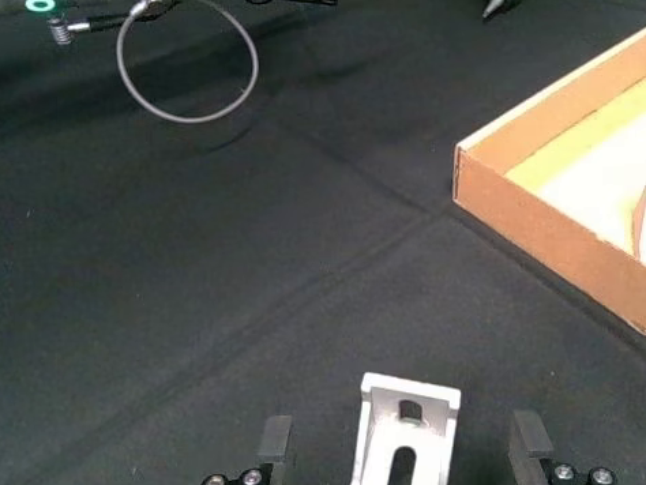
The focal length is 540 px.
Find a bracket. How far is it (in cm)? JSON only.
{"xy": [406, 433], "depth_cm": 21.2}
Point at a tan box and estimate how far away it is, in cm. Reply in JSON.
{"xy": [555, 175], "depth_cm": 31.5}
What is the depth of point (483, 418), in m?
0.223
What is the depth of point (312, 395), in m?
0.234
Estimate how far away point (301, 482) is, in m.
0.210
